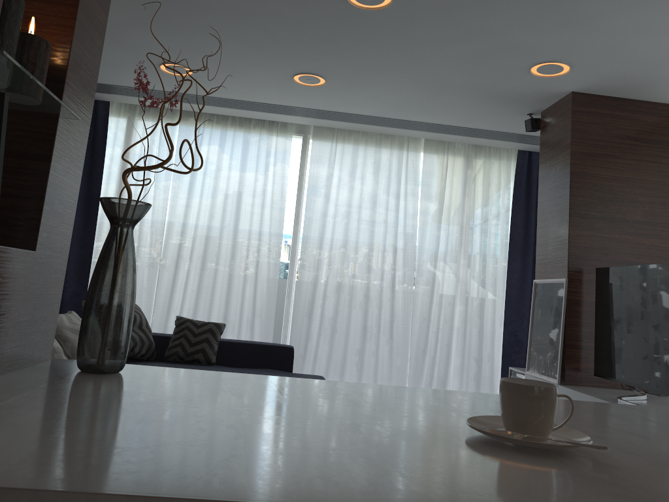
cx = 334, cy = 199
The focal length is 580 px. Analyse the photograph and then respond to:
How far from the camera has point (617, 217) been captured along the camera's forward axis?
4.05 metres

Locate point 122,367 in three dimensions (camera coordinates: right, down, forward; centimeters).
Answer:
(-91, 72, 248)

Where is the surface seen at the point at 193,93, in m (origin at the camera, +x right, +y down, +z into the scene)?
(-1.22, -0.92, 4.99)

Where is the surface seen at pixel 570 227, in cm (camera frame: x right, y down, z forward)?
(164, 19, 400)

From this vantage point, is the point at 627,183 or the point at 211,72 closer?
the point at 627,183

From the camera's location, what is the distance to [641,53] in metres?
3.48

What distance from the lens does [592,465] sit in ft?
2.49

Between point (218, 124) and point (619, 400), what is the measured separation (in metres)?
4.09

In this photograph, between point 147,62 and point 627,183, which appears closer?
point 627,183

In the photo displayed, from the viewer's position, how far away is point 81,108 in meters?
1.24

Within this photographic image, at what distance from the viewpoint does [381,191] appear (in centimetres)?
568

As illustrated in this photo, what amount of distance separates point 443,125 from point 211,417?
464 centimetres

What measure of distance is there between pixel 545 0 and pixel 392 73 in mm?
1335

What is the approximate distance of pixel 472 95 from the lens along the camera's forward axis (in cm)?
442

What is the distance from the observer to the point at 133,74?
4.67m

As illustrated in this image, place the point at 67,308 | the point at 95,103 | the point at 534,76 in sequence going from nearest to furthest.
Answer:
1. the point at 534,76
2. the point at 67,308
3. the point at 95,103

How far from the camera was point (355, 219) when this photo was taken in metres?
5.58

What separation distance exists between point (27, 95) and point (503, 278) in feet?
17.0

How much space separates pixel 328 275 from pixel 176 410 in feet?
15.2

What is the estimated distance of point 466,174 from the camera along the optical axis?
225 inches

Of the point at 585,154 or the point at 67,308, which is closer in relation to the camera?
the point at 585,154

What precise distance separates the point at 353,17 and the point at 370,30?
0.60 ft

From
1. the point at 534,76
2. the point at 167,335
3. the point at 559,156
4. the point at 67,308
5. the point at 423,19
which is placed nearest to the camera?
the point at 423,19
